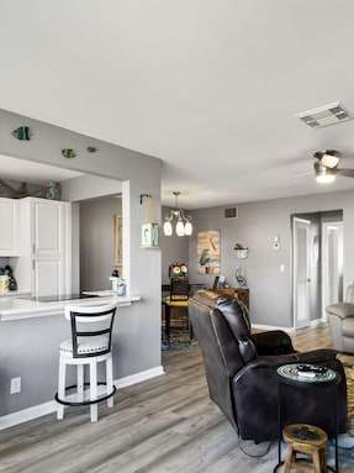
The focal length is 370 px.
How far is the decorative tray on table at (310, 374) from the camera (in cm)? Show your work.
Edges: (277, 373), (336, 373)
True size ≈ 37.5 cm
Size in pixels = 336 − 277 = 59 px
Distance = focal length × true size ÷ size in pixels = 370 × 37.5 ÷ 59 = 235.2 cm
